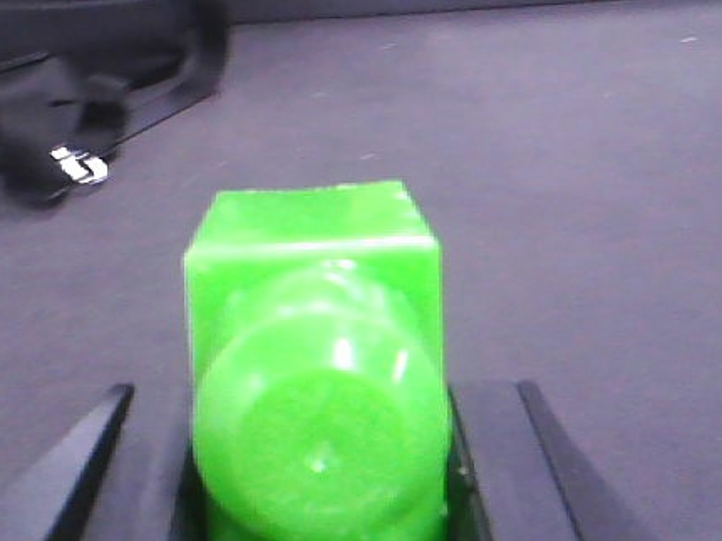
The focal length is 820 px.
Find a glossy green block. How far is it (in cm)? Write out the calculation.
Pixel: (320, 414)
Opposite edges: (194, 422), (448, 410)
Apparent size = √((448 - 194)² + (422 - 410)²) = 254 px
Real size ≈ 2.8 cm
Distance from the camera = focal length · real size / apparent size = 820 · 2.8 / 254 = 9.0 cm
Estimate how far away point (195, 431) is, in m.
0.09
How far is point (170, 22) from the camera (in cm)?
73.7
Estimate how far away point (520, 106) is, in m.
0.73
